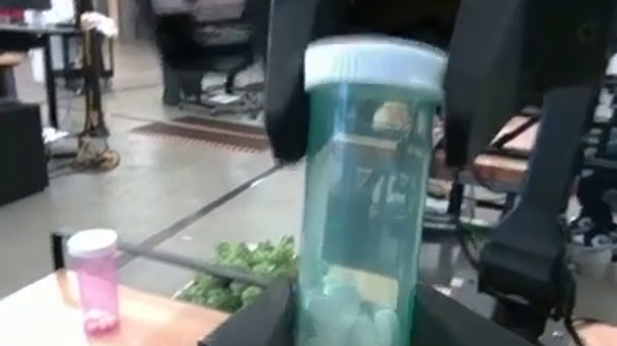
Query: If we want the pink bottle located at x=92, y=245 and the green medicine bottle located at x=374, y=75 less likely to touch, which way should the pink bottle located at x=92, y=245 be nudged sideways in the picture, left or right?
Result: Left
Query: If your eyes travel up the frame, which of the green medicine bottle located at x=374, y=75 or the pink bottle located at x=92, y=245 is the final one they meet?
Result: The green medicine bottle
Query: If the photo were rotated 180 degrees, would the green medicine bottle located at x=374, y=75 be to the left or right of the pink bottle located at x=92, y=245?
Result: Left
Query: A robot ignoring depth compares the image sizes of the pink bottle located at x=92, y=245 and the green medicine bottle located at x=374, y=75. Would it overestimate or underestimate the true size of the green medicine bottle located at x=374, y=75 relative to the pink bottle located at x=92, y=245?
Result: Overestimate
